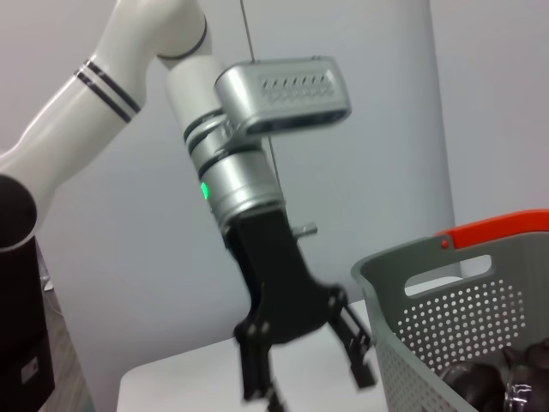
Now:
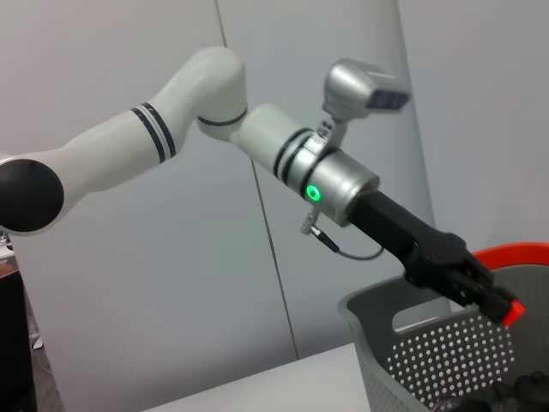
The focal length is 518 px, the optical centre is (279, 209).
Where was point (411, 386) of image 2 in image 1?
[420, 349]
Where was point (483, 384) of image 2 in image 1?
[492, 349]
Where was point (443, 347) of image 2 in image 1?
[455, 311]
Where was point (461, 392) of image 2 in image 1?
[469, 356]
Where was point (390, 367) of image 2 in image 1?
[401, 331]
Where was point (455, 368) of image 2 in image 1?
[466, 332]
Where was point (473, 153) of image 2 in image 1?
[495, 113]
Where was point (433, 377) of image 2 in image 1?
[443, 340]
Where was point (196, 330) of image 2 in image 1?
[207, 284]
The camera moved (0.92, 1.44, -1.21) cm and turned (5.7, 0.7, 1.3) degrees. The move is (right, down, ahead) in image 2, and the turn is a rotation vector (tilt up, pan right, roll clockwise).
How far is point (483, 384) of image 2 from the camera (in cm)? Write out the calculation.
In image 1: (492, 349)
Lens distortion: small
With the camera's turn undone = (492, 349) rotated by (-5.7, -0.7, -1.3) degrees = (495, 400)
Parallax in y = 400 − 384 = 16 px
Pixels from centre = 400 − 209 = 191 px
Depth = (focal length × move down − pixels from centre × move ahead) / parallax = (518 × 1.44 − 191 × (-1.21)) / 16 = (745.92 − (-231.11)) / 16 = 977.03 / 16 = 61.1 cm
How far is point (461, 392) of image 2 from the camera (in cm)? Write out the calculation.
In image 1: (469, 356)
Lens distortion: small
With the camera's turn undone = (469, 356) rotated by (-5.7, -0.7, -1.3) degrees = (472, 408)
Parallax in y = 408 − 392 = 16 px
Pixels from centre = 408 − 209 = 199 px
Depth = (focal length × move down − pixels from centre × move ahead) / parallax = (518 × 1.44 − 199 × (-1.21)) / 16 = (745.92 − (-240.79)) / 16 = 986.71 / 16 = 61.7 cm
